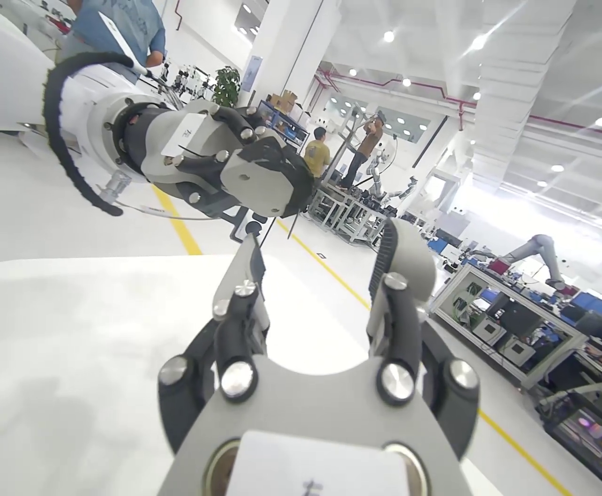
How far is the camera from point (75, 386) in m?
0.250

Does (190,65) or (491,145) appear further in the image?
(190,65)

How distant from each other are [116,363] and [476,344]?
3.424m

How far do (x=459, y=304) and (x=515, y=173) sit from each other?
509.2cm

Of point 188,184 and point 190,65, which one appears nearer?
point 188,184

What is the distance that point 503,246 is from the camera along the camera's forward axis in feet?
17.404

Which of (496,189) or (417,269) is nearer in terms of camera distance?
(417,269)

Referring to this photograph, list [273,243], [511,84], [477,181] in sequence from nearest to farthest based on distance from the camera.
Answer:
[273,243] → [511,84] → [477,181]

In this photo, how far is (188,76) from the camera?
17.382ft

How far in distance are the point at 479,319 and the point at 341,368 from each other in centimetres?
313.4

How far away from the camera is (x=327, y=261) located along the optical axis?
9.581ft

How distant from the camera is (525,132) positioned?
448.2cm

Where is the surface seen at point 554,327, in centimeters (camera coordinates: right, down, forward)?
(266.4, 108.2, 236.5)

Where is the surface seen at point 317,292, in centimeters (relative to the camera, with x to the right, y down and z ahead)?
(-1.3, 60.9, 211.6)

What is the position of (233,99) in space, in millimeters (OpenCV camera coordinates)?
(-1920, -2999, 4723)

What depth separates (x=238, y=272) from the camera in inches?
3.79

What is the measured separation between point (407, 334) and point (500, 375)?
11.585 feet

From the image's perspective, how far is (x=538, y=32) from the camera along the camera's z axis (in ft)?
8.647

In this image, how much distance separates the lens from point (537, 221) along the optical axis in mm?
5307

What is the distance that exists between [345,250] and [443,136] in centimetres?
471.7

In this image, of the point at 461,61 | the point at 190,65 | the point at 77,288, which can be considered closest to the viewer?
the point at 77,288

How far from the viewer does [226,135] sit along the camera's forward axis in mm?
147

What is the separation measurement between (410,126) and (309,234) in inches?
205.45
